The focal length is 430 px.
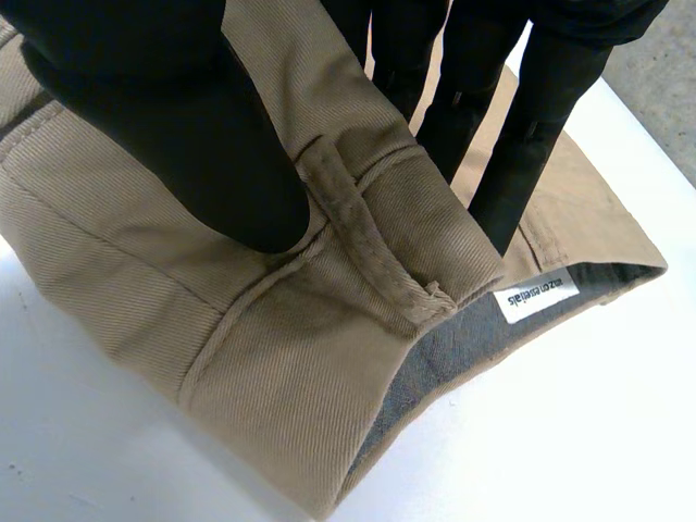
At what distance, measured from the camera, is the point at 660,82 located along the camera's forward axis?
1.782 feet

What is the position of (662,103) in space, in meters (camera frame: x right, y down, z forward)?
(0.409, -0.197, 0.544)

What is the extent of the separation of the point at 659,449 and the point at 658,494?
0.02m

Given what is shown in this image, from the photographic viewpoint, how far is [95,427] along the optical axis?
111 millimetres

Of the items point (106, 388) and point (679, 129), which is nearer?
point (106, 388)

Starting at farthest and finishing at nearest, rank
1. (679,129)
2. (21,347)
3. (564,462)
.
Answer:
(679,129)
(564,462)
(21,347)

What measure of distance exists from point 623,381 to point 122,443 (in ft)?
0.75

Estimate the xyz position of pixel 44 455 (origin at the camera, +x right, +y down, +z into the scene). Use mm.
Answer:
(-73, 48, 104)

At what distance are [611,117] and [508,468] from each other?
1.591 ft

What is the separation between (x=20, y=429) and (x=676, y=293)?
0.35 m

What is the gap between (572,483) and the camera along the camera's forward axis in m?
0.17

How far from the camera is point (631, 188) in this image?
414 millimetres

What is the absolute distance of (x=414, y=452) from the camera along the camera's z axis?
0.15m

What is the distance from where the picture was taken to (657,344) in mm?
245

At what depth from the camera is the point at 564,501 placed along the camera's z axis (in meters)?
0.17

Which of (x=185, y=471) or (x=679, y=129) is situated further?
(x=679, y=129)

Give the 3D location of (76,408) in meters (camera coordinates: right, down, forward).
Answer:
(-0.070, 0.039, 0.111)

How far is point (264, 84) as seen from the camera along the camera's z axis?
0.337ft

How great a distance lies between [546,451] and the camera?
0.17 metres

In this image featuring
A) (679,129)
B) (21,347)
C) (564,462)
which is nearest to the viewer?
(21,347)

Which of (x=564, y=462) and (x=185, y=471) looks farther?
(x=564, y=462)

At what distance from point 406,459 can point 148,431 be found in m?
0.09

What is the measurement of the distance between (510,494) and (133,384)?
13.8cm
